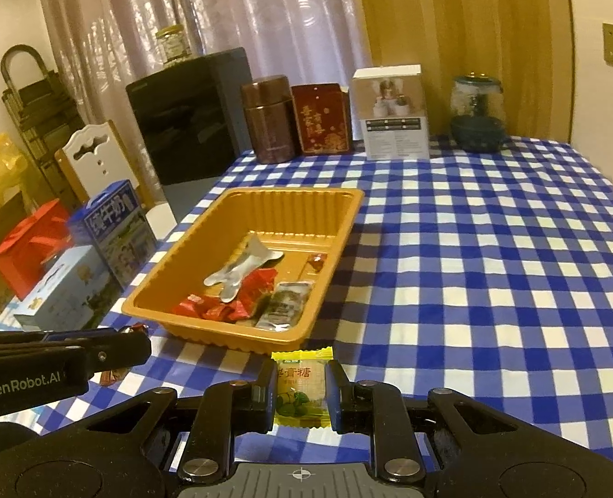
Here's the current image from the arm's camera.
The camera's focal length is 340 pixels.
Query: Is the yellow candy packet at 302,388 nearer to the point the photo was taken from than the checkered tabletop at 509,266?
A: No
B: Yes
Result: B: Yes
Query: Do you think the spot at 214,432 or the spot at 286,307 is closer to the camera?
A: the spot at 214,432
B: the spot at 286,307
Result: A: the spot at 214,432
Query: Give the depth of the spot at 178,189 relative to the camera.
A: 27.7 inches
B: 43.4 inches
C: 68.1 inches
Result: B: 43.4 inches
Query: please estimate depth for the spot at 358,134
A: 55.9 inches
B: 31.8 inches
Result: B: 31.8 inches
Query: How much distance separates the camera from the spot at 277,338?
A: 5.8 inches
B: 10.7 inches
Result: B: 10.7 inches
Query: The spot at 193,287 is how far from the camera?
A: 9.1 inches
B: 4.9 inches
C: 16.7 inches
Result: C: 16.7 inches
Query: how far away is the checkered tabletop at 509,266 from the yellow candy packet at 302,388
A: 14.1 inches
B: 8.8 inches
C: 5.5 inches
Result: A: 14.1 inches
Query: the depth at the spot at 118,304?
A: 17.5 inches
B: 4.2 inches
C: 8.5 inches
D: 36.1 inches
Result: A: 17.5 inches
